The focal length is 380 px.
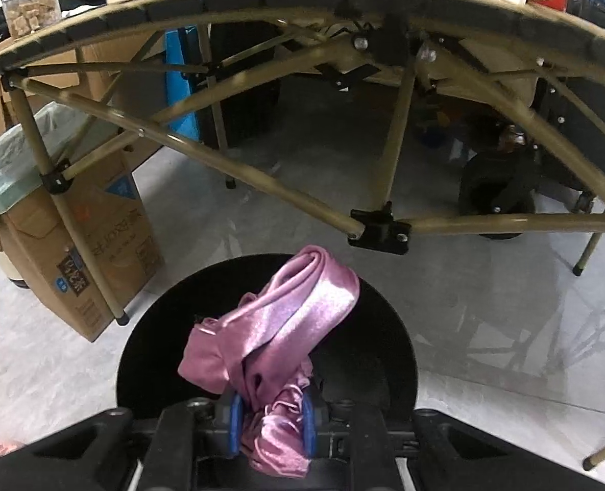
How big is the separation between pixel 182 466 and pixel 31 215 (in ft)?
1.665

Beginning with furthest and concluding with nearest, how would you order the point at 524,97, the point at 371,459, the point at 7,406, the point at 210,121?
1. the point at 210,121
2. the point at 524,97
3. the point at 7,406
4. the point at 371,459

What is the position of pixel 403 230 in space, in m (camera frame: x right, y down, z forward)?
(0.078, -0.013, 0.288)

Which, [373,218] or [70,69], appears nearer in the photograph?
[373,218]

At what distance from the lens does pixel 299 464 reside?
0.102 m

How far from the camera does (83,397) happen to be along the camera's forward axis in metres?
0.513

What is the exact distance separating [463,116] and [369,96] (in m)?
0.356

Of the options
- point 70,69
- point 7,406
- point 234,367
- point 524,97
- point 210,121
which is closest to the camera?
point 234,367

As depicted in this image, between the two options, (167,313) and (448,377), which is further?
(448,377)

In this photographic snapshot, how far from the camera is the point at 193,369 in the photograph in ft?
0.401

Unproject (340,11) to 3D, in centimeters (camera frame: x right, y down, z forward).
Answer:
(1.6, -9.0, 12.5)

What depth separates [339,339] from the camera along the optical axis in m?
0.352

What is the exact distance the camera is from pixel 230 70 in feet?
2.356

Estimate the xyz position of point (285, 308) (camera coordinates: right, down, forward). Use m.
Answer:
(-0.005, 0.019, 0.114)

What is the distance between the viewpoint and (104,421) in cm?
7.2

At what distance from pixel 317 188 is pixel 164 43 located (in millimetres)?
586

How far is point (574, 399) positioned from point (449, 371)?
24.6 cm

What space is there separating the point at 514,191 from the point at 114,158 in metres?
0.713

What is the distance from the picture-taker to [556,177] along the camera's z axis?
75.9cm

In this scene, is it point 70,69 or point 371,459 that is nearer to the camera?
point 371,459

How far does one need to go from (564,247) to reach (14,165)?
1.053m

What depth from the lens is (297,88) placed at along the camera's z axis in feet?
4.606

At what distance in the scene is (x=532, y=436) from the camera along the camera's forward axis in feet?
1.461
